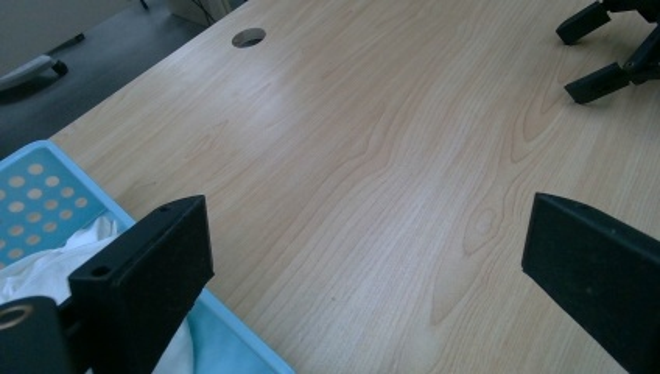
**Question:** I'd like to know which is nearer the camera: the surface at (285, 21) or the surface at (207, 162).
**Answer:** Going with the surface at (207, 162).

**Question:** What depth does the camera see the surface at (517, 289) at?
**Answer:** The surface at (517, 289) sits about 22.4 centimeters away.

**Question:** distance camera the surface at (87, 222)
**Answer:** It's 31.1 centimeters away.

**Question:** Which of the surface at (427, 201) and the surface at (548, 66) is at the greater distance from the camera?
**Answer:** The surface at (548, 66) is the more distant one.

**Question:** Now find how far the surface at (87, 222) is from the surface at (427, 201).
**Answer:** Approximately 30.7 centimeters.

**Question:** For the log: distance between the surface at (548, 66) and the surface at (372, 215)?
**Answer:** 25.3 centimeters

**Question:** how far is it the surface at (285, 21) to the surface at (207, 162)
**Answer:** 26.3 centimeters or so.

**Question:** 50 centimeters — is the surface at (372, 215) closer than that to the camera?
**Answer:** Yes

